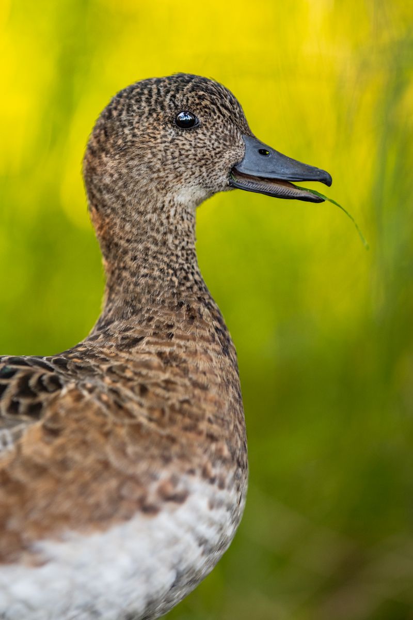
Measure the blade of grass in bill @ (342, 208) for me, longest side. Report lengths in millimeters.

36 mm

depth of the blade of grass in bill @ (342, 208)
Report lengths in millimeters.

456 mm

